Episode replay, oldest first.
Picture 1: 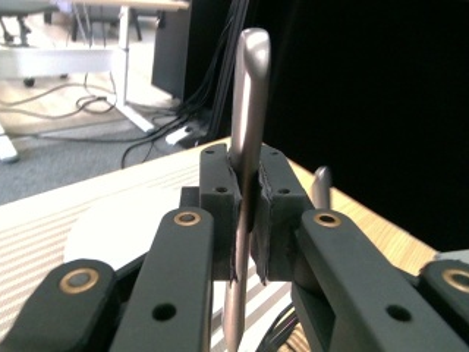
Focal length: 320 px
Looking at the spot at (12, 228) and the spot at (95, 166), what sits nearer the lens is the spot at (12, 228).
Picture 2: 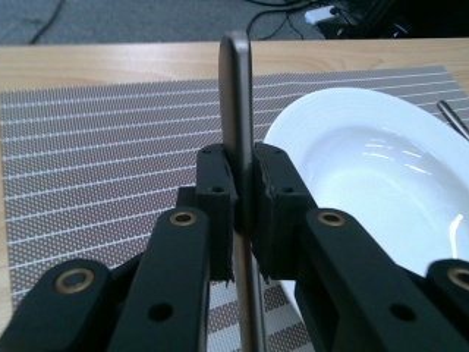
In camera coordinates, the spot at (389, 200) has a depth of 24.2 centimeters.
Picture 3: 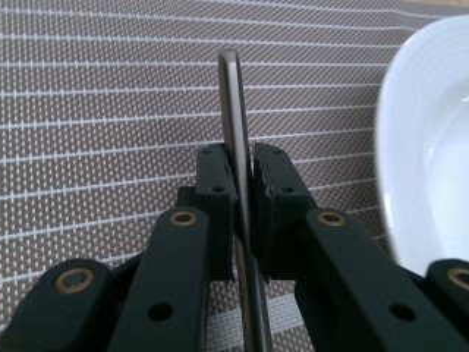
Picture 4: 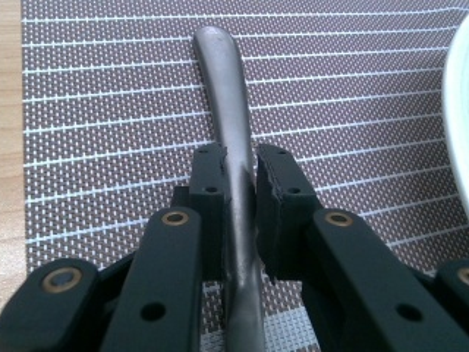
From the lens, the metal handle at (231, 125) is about 10.5 centimeters away.
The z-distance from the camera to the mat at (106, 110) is 11.5 centimeters.
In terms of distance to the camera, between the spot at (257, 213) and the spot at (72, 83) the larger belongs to the spot at (72, 83).
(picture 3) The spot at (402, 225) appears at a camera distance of 10.1 centimeters.
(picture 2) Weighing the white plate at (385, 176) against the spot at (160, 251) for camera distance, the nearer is the spot at (160, 251).
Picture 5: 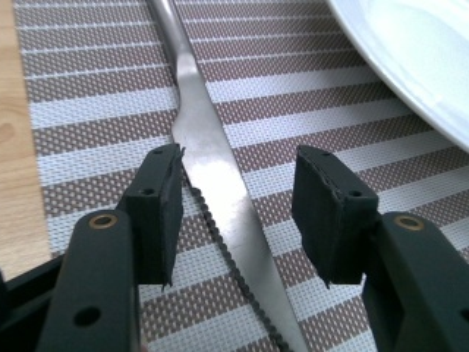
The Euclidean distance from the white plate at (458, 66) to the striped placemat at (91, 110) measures 20.3 centimeters.
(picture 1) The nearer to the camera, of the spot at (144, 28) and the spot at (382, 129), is the spot at (382, 129).
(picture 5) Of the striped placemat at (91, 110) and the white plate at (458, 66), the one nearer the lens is the striped placemat.
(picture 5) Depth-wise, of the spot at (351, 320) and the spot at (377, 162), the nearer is the spot at (351, 320).
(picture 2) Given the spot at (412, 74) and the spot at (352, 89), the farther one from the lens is the spot at (412, 74).
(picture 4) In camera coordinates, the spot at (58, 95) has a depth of 11.3 centimeters.
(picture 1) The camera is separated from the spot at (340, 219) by 7.6 centimeters.
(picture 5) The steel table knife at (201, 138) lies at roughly 12.5 centimeters from the camera.
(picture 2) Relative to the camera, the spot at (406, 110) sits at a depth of 25.6 centimeters.
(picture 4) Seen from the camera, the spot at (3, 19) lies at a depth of 12.1 centimeters.
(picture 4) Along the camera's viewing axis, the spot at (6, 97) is 10.9 centimeters out.
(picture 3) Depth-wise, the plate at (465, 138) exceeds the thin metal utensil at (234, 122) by 7.3 centimeters.
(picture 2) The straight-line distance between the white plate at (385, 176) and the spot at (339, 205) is 5.5 centimeters.
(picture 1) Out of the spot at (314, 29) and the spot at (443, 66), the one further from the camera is the spot at (314, 29).
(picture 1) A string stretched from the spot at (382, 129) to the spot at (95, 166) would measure 129.8 centimeters.
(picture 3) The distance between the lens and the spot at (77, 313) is 5.0 centimeters.
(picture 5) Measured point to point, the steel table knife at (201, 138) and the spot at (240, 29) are 7.2 centimeters apart.
